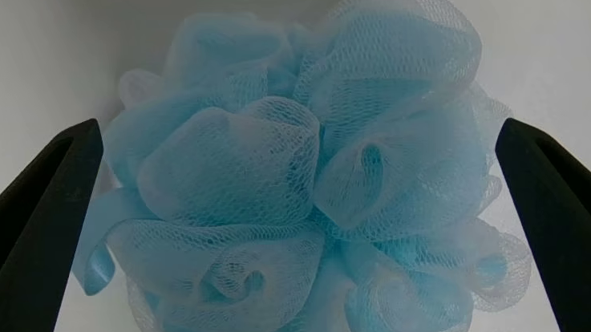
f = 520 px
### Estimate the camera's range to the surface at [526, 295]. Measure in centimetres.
28.1 cm

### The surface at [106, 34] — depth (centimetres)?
23.3 cm

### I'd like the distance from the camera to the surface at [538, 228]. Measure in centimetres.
11.5 cm

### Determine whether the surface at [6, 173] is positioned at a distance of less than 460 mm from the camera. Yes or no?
yes

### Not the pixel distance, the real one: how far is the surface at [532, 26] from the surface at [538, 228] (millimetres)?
176 mm

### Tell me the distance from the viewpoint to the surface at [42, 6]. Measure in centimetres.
22.8 cm

